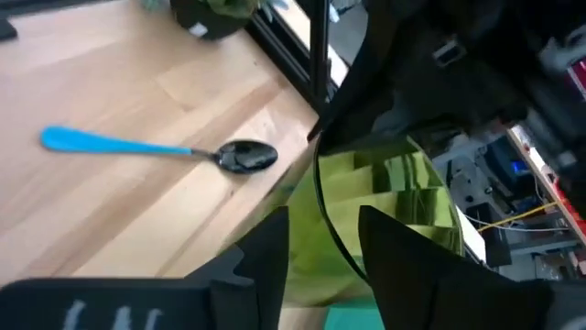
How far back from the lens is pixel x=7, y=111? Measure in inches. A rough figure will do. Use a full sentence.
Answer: The camera is separated from pixel x=7, y=111 by 8 in.
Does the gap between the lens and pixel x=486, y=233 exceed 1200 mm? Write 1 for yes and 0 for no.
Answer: 1
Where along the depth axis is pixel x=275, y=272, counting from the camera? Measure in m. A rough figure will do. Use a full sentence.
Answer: The distance between the lens and pixel x=275, y=272 is 0.07 m.
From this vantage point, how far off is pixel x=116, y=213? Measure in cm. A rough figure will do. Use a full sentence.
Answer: The distance from the camera to pixel x=116, y=213 is 22 cm.
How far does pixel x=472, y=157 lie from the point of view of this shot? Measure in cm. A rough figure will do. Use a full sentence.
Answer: The camera sees pixel x=472, y=157 at a depth of 289 cm.
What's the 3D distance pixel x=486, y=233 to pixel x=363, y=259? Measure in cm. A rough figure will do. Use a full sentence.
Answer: The direct distance between pixel x=486, y=233 and pixel x=363, y=259 works out to 317 cm.
